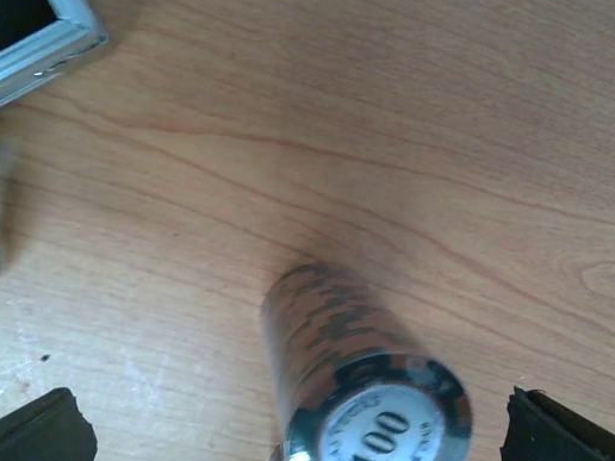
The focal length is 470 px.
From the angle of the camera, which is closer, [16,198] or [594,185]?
[16,198]

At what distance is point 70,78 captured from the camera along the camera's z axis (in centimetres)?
12.9

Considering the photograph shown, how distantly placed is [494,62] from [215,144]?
9.2cm

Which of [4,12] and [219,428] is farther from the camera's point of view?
[219,428]

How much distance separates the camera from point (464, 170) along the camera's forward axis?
158mm

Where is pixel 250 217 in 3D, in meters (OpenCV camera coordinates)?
(-0.018, -0.004, 0.147)

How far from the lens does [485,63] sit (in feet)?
0.496

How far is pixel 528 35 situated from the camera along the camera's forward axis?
0.152 metres

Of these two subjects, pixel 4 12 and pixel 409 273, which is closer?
pixel 4 12

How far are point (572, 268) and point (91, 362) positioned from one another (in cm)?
17.3

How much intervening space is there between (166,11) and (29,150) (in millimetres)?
55

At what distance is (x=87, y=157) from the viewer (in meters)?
0.134

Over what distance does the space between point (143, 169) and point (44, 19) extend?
0.048 m

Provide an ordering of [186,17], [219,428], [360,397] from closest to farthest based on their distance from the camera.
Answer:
[360,397] → [186,17] → [219,428]

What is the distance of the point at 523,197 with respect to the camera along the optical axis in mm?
164

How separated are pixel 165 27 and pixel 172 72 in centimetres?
1.2

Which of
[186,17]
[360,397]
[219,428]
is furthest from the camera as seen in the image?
[219,428]

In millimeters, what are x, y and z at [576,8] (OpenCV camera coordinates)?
(85, -70, 153)

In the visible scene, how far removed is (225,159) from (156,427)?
0.095 meters

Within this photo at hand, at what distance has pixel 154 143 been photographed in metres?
0.137

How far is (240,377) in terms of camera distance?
159 millimetres

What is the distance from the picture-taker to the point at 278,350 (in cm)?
11.8

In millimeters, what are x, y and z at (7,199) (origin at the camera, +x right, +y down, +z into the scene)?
(-87, -9, 132)
